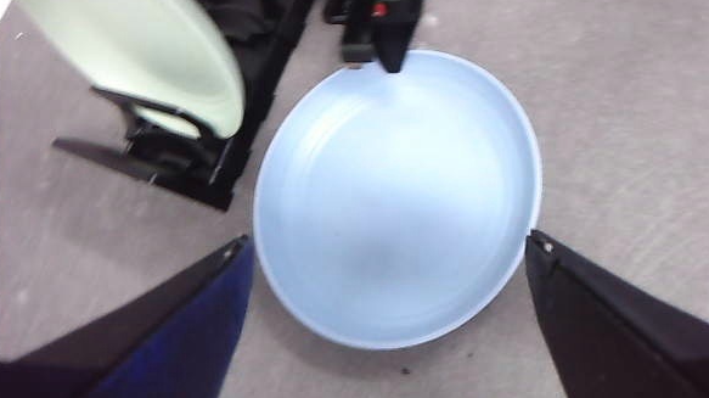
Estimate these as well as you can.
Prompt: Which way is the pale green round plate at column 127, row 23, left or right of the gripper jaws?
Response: Left, that's it.

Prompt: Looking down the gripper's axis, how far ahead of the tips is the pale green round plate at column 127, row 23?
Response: 31.0 cm forward.

